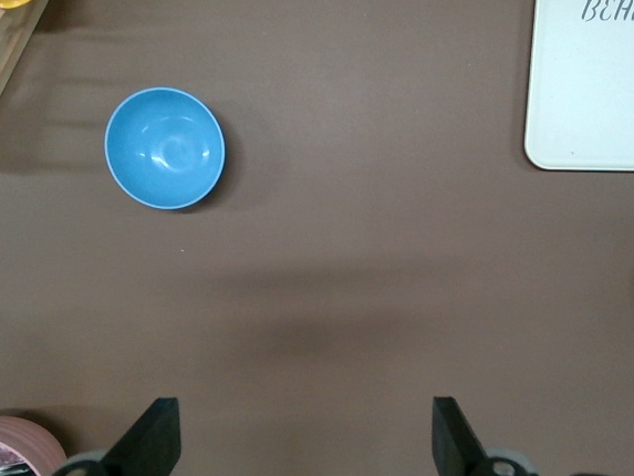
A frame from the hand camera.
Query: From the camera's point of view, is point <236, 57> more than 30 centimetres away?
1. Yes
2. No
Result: 1
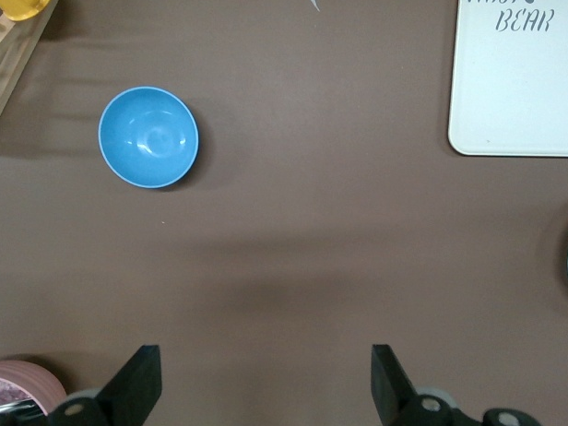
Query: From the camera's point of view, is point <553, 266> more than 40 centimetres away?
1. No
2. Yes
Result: 2
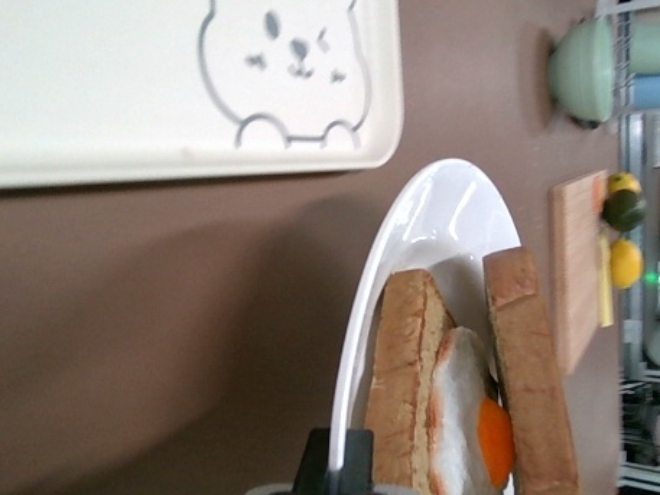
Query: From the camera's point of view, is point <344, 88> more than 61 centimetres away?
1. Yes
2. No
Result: 2
